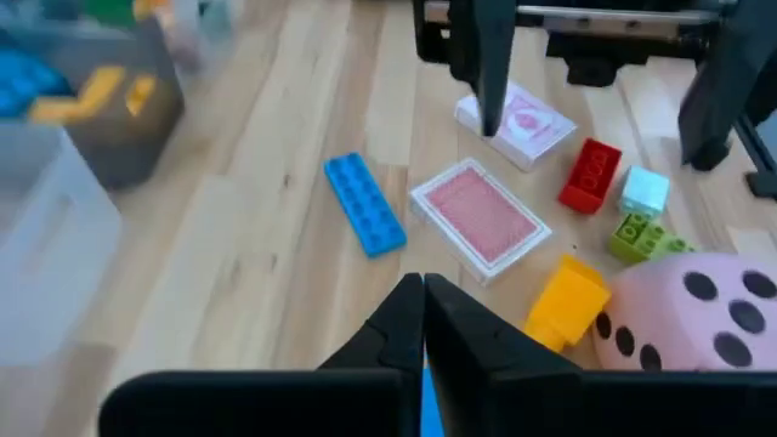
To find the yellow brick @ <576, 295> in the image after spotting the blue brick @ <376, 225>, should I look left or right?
Right.
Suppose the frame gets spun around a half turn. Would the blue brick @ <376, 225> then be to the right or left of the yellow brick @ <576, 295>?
Right.
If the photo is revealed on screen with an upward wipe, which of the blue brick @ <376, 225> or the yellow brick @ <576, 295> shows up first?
The yellow brick.
